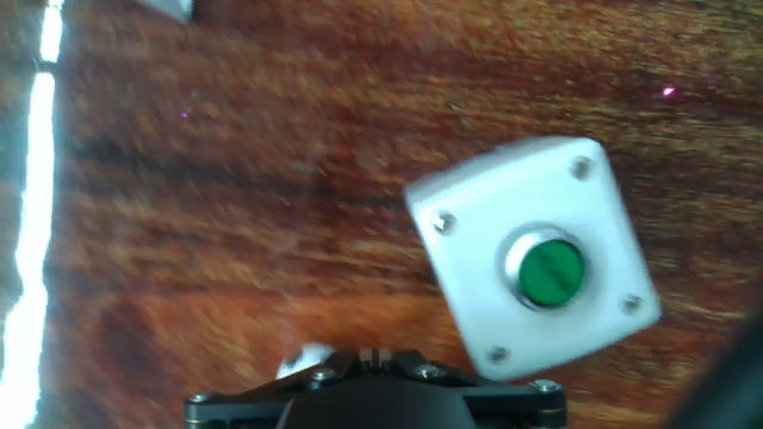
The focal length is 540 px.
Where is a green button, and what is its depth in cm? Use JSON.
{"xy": [552, 268], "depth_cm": 18.2}
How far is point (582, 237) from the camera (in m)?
0.191
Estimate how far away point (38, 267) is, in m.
0.263
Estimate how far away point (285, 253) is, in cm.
26.5
